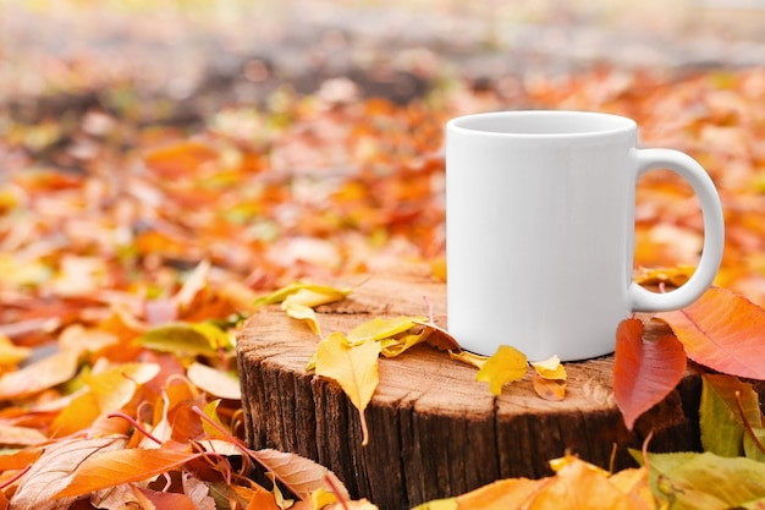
Measured from the camera, the fallen leaf located at 122,469 is 0.533 m away.
The distance from the camera to the mug rim located at 541,122 is 0.581 m.
The white ceramic mug located at 554,230 has a depth from the camera of 0.526 m.
Seen from the camera, the spot at pixel 727,374 lies at a depth of 0.526 m.
